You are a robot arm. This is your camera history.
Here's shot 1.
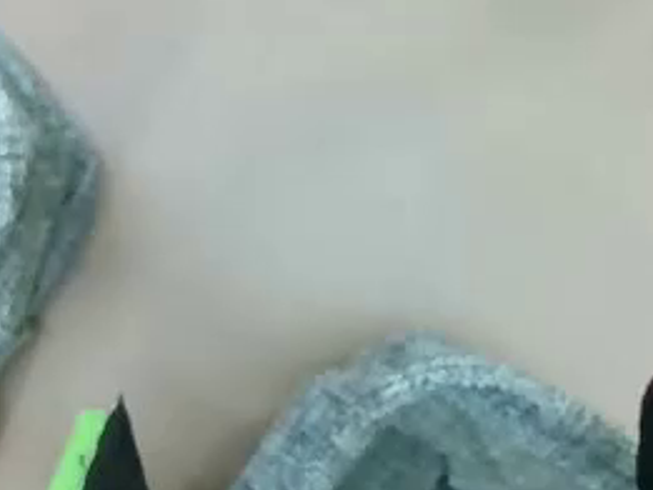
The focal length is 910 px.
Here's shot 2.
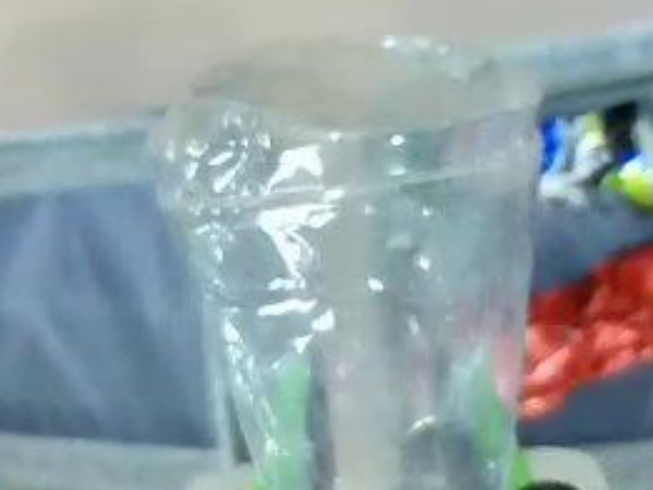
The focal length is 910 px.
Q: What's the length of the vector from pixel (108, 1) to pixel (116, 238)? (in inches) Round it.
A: 5 inches.
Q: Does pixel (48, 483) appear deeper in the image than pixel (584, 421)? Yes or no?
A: Yes.
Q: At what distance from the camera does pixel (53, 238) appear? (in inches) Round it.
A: 21 inches.
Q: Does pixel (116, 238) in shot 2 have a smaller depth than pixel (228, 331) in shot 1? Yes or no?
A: No.
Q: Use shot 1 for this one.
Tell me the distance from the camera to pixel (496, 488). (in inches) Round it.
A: 9 inches.
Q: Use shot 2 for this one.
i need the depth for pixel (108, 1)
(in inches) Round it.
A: 20 inches.
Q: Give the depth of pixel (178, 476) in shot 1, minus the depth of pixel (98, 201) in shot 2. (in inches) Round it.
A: -11 inches.
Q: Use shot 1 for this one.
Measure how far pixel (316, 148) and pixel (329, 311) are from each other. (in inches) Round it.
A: 2 inches.
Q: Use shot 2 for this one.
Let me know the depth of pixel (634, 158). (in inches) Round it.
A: 14 inches.
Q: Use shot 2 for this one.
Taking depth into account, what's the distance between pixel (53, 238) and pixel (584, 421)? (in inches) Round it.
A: 13 inches.
